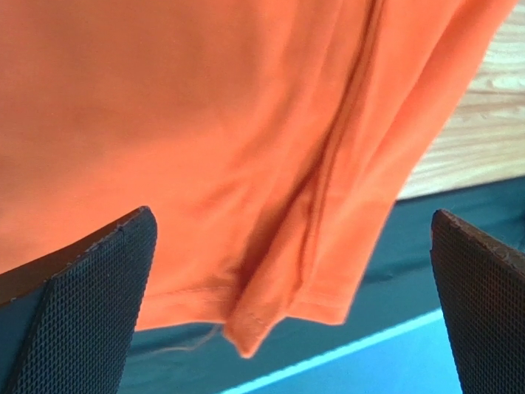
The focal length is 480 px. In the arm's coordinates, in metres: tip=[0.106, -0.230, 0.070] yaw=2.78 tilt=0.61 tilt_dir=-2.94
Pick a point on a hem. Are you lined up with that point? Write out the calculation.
Hem: at (304, 248)
Spot straight below the gripper: (211, 130)
Gap right in the image: about 0.036 m
Gap up in the image: about -0.067 m
Image right, in the arm's axes = (cos(yaw), sin(yaw)) = (cos(2.78), sin(2.78)) = (-0.935, 0.354)
Image up, in the arm's axes = (-sin(yaw), cos(yaw)) = (-0.354, -0.935)
Move = gap right * image right + gap up * image up = 0.036 * (-0.935, 0.354) + (-0.067) * (-0.354, -0.935) = (-0.010, 0.075) m
Target = tip + move = (0.106, -0.230) + (-0.010, 0.075) = (0.096, -0.155) m
Length of the move = sqrt((-0.010)^2 + 0.075^2) = 0.076 m
Lined up (within 0.02 m)? 0.076 >= 0.02, so no
